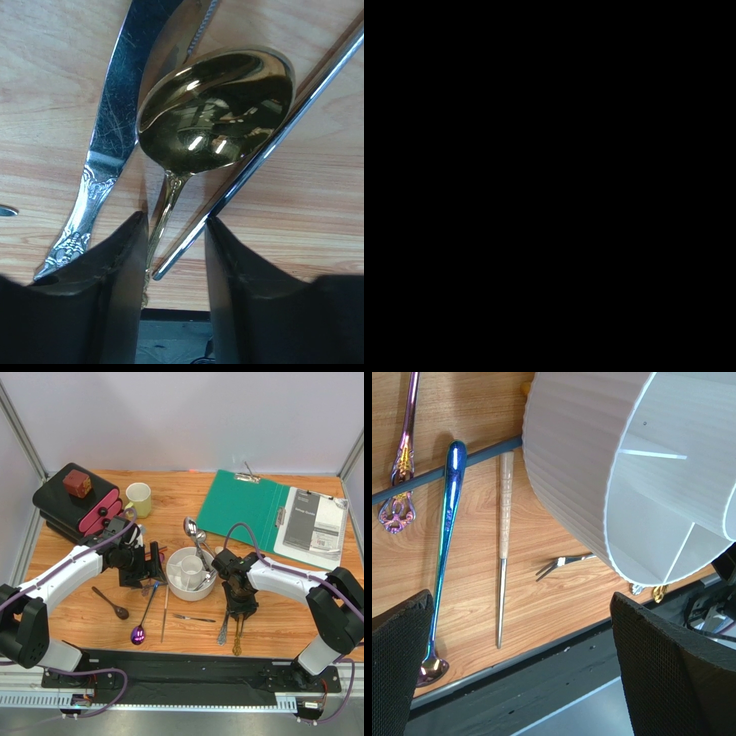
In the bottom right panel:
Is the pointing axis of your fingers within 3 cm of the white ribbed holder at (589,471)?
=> Nope.
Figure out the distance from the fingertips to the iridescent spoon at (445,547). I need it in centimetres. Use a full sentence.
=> The distance separating the iridescent spoon at (445,547) from the fingertips is 7.9 cm.
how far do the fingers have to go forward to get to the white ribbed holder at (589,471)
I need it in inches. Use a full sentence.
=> Counting only the direction the gripper points, the white ribbed holder at (589,471) is ahead of the jaw tips by 1.4 in.
